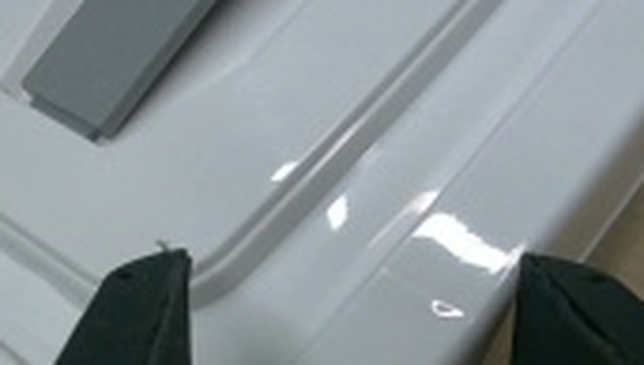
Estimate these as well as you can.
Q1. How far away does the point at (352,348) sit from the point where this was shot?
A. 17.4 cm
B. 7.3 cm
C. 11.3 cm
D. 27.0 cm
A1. C

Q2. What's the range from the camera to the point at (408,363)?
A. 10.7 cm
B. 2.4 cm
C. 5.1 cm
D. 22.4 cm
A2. A

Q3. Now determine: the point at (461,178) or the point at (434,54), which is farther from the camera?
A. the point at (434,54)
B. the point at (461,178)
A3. A

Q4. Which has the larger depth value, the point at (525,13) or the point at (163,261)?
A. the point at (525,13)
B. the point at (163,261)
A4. A

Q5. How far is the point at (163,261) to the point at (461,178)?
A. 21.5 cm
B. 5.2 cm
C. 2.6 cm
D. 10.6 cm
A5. B

